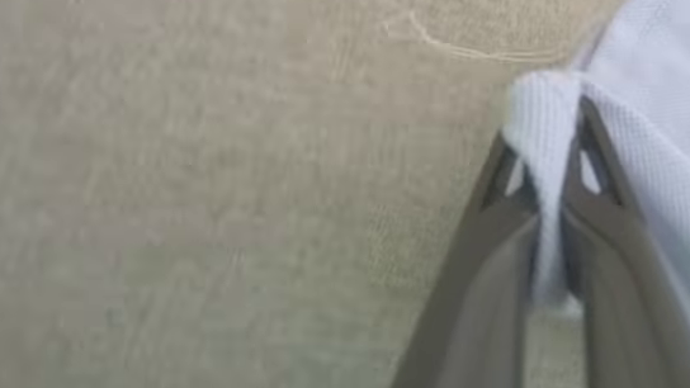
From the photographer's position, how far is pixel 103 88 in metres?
0.166

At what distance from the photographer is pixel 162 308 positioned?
155 mm

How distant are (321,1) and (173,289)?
0.277ft

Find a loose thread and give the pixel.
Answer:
(455,43)

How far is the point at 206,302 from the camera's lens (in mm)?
156

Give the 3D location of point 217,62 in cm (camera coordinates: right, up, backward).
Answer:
(-3.2, 3.5, -17.2)

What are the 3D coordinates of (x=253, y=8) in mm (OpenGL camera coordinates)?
(-26, 52, -178)

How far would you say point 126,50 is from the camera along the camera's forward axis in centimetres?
17.0

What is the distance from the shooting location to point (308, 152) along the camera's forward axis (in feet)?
0.550

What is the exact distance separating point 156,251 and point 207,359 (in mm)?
26

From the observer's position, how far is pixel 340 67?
0.576 ft

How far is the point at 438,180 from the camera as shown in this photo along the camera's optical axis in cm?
17.0

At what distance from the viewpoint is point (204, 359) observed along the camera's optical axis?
0.503 feet

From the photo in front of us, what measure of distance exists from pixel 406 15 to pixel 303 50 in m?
0.033

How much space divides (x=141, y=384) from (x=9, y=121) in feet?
0.216
